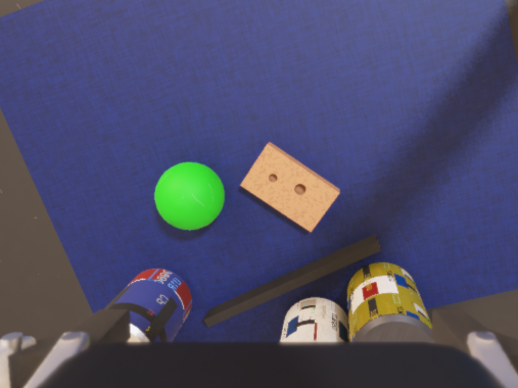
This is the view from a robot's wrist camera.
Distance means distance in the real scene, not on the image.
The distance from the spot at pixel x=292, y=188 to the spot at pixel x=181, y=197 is 10.9cm.
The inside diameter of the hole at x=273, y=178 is 0.9cm.
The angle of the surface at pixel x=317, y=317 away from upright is 0 deg.
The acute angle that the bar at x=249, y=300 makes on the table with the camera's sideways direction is 29 deg.
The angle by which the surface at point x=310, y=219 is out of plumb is 90 deg.
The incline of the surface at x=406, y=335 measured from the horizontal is 0 deg.
